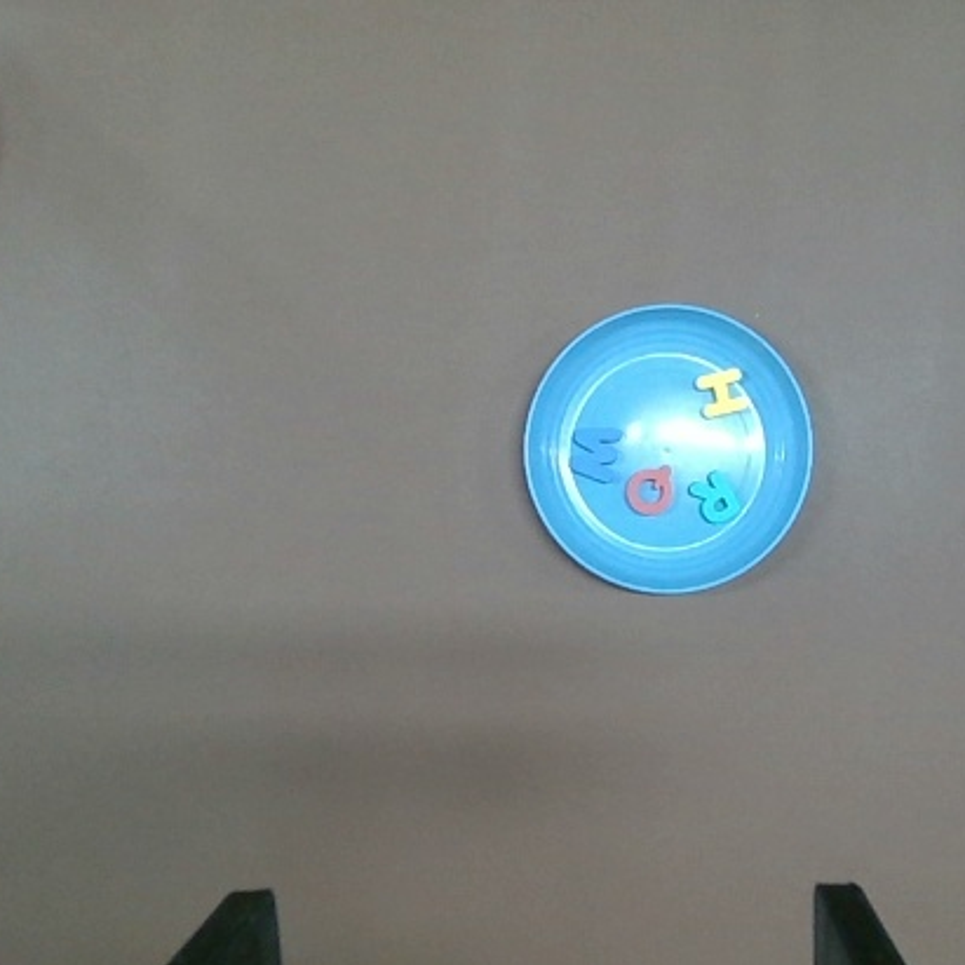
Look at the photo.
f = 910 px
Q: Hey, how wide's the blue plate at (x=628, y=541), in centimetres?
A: Best guess: 20.0 centimetres.
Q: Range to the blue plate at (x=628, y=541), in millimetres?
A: About 643 millimetres from the camera.
